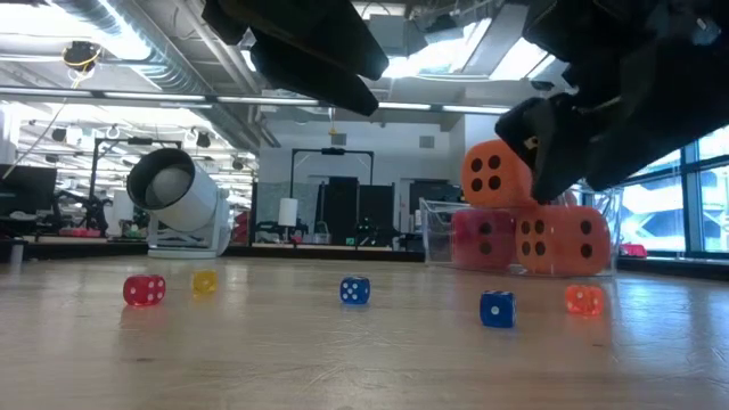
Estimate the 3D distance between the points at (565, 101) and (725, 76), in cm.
8.6
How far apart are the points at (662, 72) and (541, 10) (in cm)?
7.9
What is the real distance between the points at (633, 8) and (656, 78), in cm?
5.8
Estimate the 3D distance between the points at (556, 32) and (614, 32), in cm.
3.2
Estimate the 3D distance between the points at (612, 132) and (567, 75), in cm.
8.5
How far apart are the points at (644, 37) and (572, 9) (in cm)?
4.2
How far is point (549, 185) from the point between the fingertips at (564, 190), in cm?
2.2
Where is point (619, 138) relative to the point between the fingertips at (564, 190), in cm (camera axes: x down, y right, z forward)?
-2.6, 1.7, -2.1
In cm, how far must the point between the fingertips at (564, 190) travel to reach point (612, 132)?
3.7
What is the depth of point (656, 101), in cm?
19.6
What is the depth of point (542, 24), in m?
0.237
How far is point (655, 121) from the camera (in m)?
0.194
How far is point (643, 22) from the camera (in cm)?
21.6
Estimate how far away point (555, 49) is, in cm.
25.1
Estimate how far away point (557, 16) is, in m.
0.228
